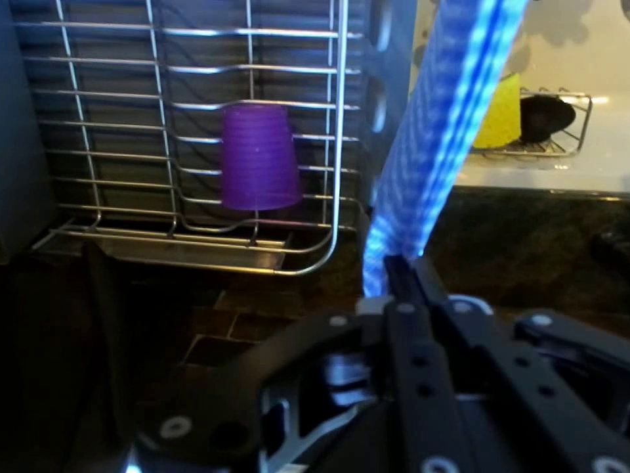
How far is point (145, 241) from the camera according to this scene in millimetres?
498

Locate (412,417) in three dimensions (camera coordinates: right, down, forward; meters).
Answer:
(0.016, 0.030, 0.080)

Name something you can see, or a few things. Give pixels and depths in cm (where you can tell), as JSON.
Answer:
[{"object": "cloth", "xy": [440, 125]}, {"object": "purple cup", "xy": [260, 157], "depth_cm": 41.0}]

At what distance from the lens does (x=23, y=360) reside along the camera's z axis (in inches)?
15.50

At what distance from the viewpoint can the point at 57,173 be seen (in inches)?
20.22

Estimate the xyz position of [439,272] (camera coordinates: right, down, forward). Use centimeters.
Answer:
(14.6, 4.2, 56.6)

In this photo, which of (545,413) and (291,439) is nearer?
(545,413)

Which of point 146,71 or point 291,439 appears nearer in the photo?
point 291,439

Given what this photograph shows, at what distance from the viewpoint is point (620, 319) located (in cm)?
55.4

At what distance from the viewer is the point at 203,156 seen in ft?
1.613

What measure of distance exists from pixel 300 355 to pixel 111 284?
0.375 meters

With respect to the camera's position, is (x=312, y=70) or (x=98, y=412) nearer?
(x=98, y=412)

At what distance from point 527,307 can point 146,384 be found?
0.432 meters

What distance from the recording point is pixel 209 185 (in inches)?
19.74

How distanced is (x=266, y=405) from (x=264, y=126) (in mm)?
336

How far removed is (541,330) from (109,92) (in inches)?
18.41

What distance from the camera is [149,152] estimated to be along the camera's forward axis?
0.496 m

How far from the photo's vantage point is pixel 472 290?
0.571 meters
